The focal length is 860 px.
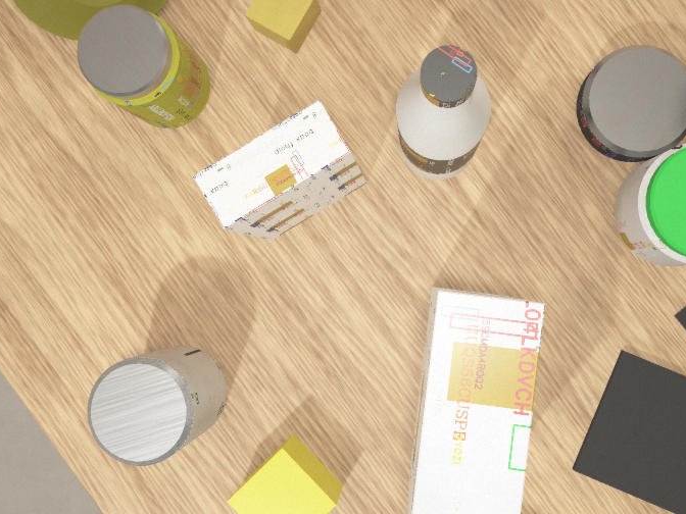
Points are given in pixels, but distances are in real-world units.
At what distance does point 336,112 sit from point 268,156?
182 mm

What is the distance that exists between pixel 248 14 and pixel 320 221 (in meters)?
0.168

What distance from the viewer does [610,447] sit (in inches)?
25.76

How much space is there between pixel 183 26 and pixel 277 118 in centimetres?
10.9

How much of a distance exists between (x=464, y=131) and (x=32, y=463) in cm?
119.4

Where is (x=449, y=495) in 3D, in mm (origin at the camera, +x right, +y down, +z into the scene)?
(59, 131, 471)

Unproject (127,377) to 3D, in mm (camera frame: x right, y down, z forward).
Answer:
(-146, 82, 583)

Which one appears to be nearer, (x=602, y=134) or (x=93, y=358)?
(x=602, y=134)

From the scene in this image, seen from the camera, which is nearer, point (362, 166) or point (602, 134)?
point (602, 134)

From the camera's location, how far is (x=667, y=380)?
652 mm

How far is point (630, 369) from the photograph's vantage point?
2.147ft

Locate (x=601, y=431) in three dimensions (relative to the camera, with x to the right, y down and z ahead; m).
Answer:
(0.199, 0.135, 0.655)

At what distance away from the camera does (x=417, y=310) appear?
2.221 ft

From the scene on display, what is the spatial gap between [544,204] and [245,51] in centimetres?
26.9

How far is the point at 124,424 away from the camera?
583 mm

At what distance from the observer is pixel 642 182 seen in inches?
23.17

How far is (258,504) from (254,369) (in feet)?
0.358

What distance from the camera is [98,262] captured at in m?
0.700

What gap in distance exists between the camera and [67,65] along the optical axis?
706mm

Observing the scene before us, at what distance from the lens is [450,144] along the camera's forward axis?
527 mm
